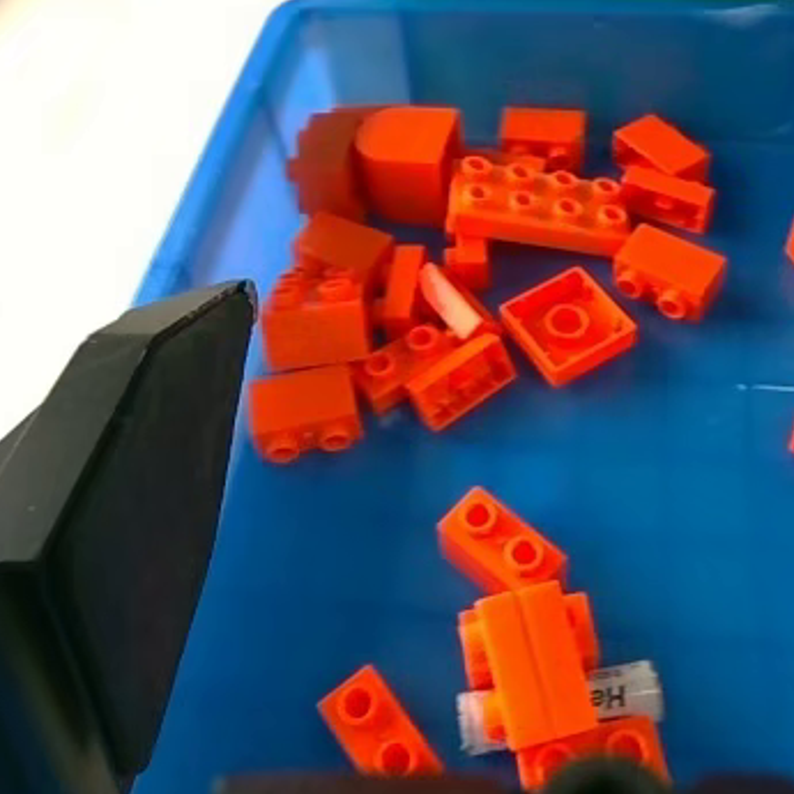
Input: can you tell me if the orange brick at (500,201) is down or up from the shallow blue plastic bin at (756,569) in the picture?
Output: Up
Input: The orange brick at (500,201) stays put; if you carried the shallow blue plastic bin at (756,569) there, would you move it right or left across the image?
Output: Left
